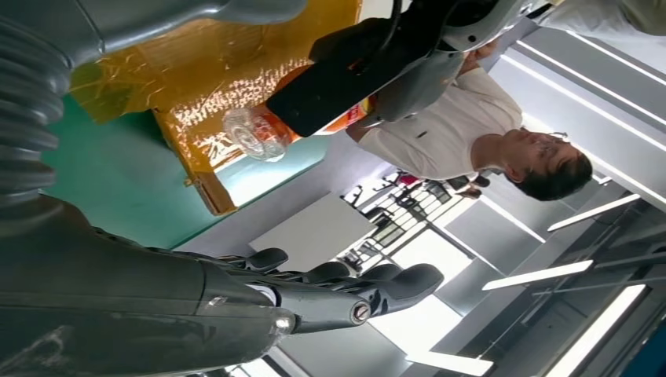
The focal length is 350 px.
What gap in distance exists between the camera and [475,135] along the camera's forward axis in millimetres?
1018

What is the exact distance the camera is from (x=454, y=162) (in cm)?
103.3

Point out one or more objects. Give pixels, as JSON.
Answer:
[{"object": "cap", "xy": [250, 133]}]

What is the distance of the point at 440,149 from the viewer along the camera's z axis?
1.025m
